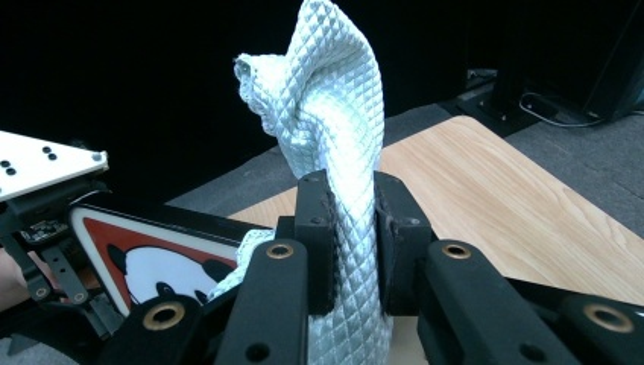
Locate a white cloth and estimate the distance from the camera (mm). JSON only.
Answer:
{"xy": [334, 114], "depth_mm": 106}

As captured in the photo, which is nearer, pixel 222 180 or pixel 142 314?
pixel 142 314

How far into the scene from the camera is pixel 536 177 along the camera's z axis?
1.496 ft

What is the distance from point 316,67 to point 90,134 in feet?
4.08

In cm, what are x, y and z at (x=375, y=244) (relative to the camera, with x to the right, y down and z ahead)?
(1.5, 1.6, 8.8)

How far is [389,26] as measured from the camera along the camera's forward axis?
1.11 metres

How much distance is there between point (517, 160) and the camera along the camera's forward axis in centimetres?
48.2

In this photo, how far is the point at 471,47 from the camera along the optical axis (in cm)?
134.8

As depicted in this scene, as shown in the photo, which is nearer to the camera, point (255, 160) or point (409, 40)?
point (409, 40)

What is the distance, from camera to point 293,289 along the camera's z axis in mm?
60

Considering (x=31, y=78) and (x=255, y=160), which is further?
(x=255, y=160)

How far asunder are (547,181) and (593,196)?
0.92 meters

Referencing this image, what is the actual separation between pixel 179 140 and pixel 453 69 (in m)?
1.08

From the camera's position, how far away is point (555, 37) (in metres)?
1.18

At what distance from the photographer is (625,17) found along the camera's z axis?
977mm

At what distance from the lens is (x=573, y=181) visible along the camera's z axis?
3.845ft

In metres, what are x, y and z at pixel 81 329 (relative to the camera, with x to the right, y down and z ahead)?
(-0.309, 0.189, 0.423)

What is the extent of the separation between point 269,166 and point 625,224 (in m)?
1.26
